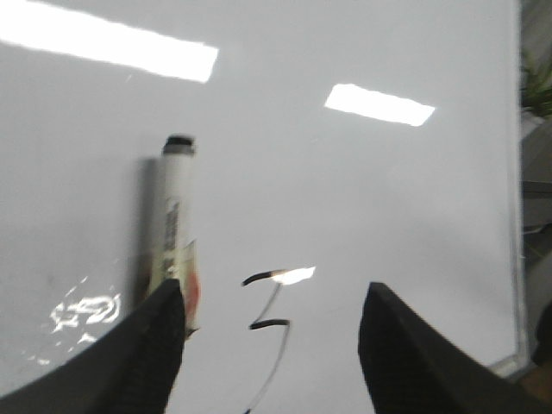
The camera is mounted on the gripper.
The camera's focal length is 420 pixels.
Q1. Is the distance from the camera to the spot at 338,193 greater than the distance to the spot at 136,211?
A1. yes

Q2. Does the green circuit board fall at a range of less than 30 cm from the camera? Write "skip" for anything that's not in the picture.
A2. skip

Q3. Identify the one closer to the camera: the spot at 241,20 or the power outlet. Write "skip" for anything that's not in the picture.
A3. skip

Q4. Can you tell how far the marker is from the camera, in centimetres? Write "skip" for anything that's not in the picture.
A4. about 19.3 cm

